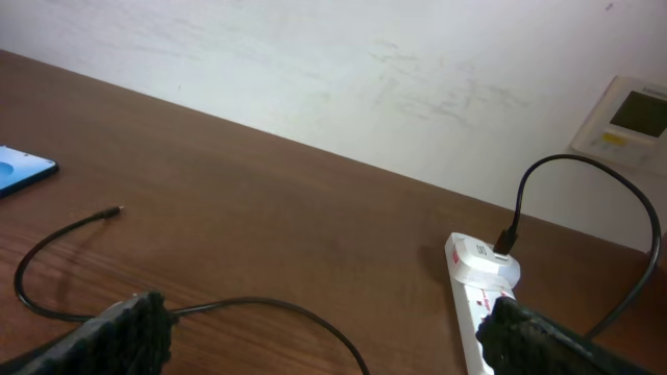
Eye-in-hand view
Could you work out how far sideways the hand must move to line up with the phone at pixel (26, 168)? Reply in plain English.

Lining my fingers up with the phone at pixel (26, 168) takes a sideways move of 32.8 cm left.

How far in the gripper's pointing direction does the phone at pixel (26, 168) lie beyond the fingertips? Reply in plain English.

Moving straight along its axis, the tool tip reaches the level of the phone at pixel (26, 168) after 26.1 cm.

